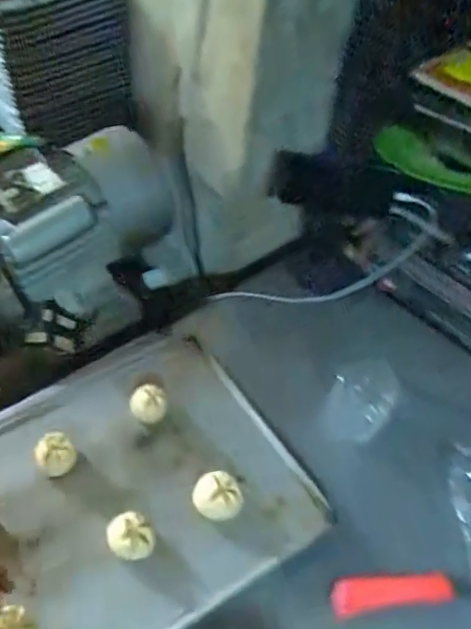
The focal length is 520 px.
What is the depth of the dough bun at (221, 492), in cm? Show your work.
Opposite edges: (191, 495), (243, 496)
Actual size ≈ 6.3 cm
Apparent size = √((243 - 191)² + (496 - 495)²) = 52 px
Depth = focal length × actual size / apparent size = 520 × 6.3 / 52 = 63.0 cm
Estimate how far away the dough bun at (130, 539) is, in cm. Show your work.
Opposite edges: (130, 510), (130, 561)
Actual size ≈ 5.9 cm
Apparent size = 561 - 510 = 51 px
Depth = focal length × actual size / apparent size = 520 × 5.9 / 51 = 60.2 cm
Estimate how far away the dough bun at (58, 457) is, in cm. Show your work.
Opposite edges: (55, 431), (55, 478)
Actual size ≈ 6.0 cm
Apparent size = 478 - 431 = 47 px
Depth = focal length × actual size / apparent size = 520 × 6.0 / 47 = 66.4 cm
